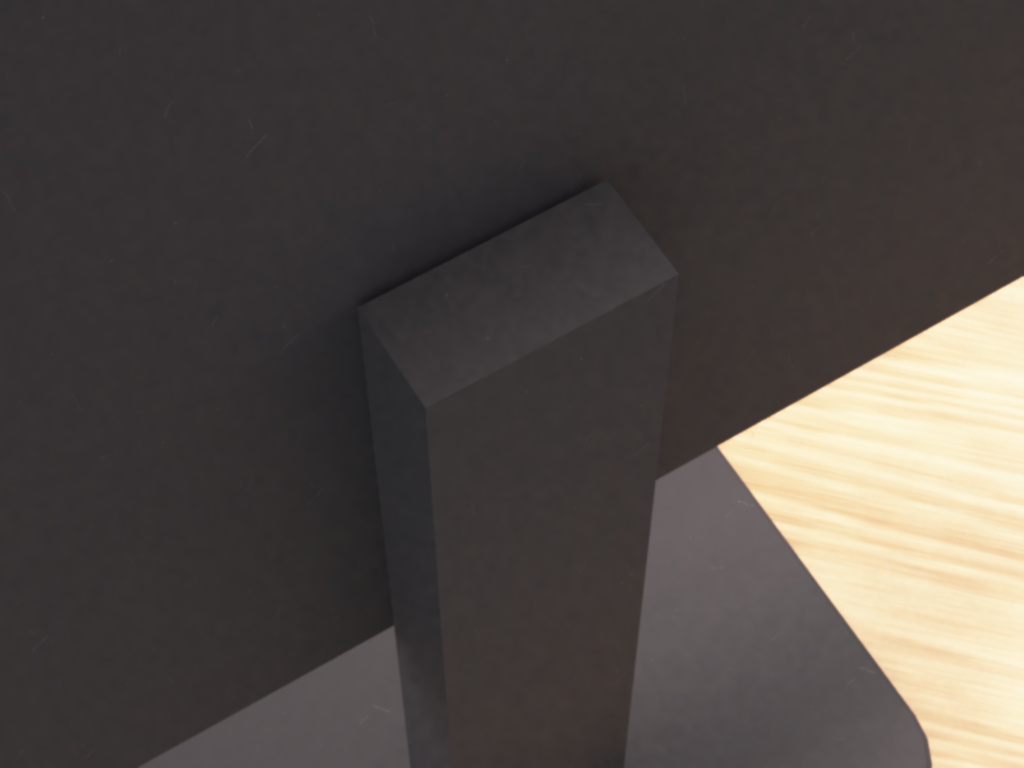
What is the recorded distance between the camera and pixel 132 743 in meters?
0.544

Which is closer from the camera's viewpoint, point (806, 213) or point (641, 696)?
point (806, 213)

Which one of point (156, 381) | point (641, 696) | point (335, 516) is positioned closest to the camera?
point (156, 381)

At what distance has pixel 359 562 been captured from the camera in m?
0.534

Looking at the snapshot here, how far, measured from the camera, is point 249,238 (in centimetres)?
40.6

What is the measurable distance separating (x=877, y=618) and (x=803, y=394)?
0.445 feet

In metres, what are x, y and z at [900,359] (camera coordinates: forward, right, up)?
(0.758, 0.124, 0.008)

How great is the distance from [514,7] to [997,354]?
1.310ft

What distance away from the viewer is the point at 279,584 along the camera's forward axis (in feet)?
1.708

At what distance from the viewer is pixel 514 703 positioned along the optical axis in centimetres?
58.3

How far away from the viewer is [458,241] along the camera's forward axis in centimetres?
44.5

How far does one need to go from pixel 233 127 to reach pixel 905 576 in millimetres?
393

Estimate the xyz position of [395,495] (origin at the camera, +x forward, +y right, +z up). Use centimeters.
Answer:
(49.3, -2.4, -2.3)

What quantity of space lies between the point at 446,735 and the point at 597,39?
220 millimetres

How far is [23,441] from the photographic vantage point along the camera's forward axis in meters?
0.417

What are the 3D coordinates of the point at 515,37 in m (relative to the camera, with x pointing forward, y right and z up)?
(0.402, 0.001, 0.059)

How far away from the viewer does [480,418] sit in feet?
1.465

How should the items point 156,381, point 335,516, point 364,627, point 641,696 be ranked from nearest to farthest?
point 156,381
point 335,516
point 364,627
point 641,696

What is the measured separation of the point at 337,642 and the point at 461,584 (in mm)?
69

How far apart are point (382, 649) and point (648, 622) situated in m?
0.079

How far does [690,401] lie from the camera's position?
566 mm
